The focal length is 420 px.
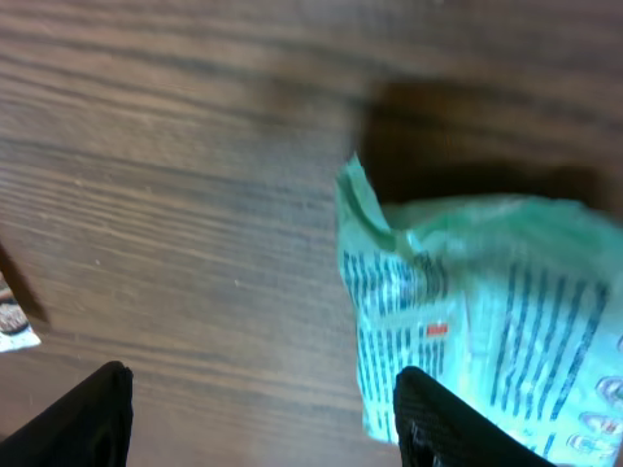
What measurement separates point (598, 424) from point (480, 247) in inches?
2.29

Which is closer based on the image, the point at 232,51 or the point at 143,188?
the point at 232,51

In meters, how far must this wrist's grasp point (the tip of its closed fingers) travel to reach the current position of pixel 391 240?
0.042

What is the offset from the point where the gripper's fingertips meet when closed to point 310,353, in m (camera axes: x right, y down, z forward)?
(0.008, 0.013, 0.073)

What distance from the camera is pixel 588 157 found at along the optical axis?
0.103m

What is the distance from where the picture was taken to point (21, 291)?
0.186m

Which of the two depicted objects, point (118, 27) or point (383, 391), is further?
point (383, 391)

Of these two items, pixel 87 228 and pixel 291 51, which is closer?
pixel 291 51

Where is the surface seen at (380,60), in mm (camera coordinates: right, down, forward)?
(16, -40, 99)

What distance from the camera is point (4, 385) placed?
0.254 metres

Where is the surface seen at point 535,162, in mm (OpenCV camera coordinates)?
(54, -17, 106)

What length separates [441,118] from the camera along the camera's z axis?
10.4 centimetres

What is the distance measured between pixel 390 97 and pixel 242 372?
135 millimetres

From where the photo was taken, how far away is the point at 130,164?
0.130 meters

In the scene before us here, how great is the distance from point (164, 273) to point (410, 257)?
0.100 meters

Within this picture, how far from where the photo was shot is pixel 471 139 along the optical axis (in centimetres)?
10.6

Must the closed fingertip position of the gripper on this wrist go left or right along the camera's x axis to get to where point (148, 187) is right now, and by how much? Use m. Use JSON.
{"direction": "left", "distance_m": 0.045}

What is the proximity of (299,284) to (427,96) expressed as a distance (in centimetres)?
7.4

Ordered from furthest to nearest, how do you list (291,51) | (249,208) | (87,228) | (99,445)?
(87,228) → (249,208) → (291,51) → (99,445)

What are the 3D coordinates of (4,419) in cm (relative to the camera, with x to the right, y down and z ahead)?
(-22.6, 13.8, 29.0)

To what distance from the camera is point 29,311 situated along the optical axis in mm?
195

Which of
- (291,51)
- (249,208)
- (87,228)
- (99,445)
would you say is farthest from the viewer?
(87,228)

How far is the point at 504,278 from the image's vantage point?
0.313 ft

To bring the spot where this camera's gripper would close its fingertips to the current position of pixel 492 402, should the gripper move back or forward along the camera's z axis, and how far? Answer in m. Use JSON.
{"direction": "forward", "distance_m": 0.023}

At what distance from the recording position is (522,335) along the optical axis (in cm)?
10.1

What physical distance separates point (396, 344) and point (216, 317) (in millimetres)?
79
